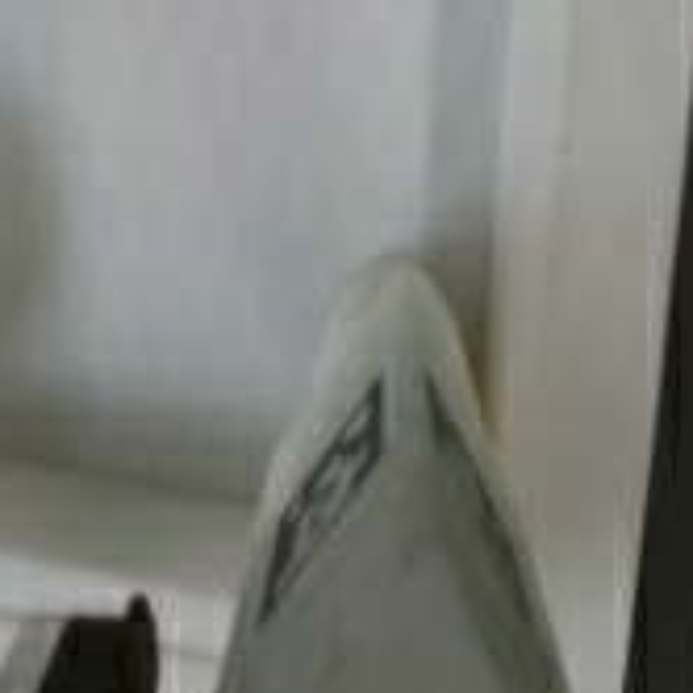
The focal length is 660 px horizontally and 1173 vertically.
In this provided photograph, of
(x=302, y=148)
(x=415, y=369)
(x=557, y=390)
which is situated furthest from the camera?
(x=302, y=148)

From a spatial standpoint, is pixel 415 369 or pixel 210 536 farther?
pixel 210 536

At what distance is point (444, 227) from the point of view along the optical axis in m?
0.141

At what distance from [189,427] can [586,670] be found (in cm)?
8.9

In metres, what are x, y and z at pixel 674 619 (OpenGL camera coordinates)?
(0.077, -0.036, -0.151)

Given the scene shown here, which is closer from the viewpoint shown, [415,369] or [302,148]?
[415,369]

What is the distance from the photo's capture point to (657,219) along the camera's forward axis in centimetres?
11.2

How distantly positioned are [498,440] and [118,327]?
0.085 metres

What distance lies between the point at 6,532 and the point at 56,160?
45 mm

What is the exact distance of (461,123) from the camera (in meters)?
0.138

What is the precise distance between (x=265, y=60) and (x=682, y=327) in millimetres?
97

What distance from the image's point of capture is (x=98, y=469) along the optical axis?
0.510ft

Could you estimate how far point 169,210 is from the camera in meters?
0.146

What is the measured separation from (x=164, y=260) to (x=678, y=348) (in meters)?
0.114

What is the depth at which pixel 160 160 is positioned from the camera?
0.144 metres

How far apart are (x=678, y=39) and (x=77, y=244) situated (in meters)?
0.123

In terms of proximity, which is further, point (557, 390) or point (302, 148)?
point (302, 148)

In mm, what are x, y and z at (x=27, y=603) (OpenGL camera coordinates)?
(-62, -28, -134)

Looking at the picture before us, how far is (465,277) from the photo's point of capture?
0.468 ft

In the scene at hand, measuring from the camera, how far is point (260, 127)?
142mm

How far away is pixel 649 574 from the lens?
150 millimetres

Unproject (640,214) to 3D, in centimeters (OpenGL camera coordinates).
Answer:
(5.1, 1.3, -11.2)

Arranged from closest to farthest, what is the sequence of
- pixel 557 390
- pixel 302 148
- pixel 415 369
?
pixel 415 369, pixel 557 390, pixel 302 148
